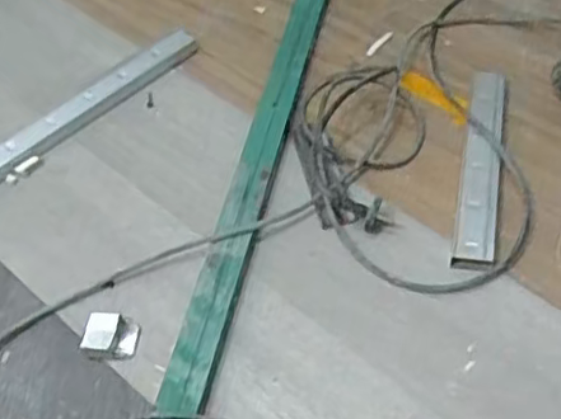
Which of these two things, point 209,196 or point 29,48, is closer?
point 209,196

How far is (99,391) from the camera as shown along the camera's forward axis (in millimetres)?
683

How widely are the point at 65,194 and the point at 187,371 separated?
0.285 metres

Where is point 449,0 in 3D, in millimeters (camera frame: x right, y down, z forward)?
(227, -281, 999)

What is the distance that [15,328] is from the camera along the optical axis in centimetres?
72.4

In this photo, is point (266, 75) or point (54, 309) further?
point (266, 75)

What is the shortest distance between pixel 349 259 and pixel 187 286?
6.27 inches

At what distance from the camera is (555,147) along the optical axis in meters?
0.801

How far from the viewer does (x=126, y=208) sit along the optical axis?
82.1 cm

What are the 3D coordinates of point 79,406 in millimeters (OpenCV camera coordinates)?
(-180, 178, 679)

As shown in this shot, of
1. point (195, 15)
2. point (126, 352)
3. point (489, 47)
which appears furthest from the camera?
point (195, 15)

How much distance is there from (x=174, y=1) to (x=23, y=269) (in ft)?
1.473

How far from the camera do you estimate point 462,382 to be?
64.3 cm

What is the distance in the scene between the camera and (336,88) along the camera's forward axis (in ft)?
2.782

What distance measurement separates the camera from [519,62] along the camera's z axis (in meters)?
0.870

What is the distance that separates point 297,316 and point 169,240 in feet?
0.545

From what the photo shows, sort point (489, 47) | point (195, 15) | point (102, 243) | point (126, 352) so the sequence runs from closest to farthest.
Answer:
point (126, 352) → point (102, 243) → point (489, 47) → point (195, 15)

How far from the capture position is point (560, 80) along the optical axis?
0.809 metres

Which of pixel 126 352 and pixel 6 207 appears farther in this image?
pixel 6 207

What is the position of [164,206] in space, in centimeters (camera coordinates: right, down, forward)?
(-12.4, -0.3, 81.5)

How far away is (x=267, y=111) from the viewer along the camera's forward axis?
86.9cm

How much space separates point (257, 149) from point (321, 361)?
0.267 m

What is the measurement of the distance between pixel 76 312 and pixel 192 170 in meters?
0.206
